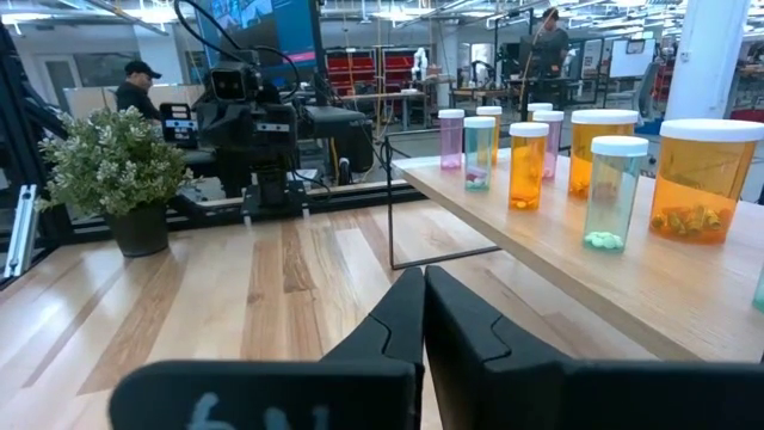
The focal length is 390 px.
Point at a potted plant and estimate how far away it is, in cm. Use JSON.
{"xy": [117, 173], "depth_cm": 51.1}
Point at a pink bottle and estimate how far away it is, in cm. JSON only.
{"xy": [449, 115], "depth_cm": 40.9}
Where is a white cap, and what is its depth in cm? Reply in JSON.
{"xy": [609, 145], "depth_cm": 21.0}
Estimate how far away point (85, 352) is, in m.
0.39
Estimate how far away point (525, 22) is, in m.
3.67
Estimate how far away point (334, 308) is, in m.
0.44
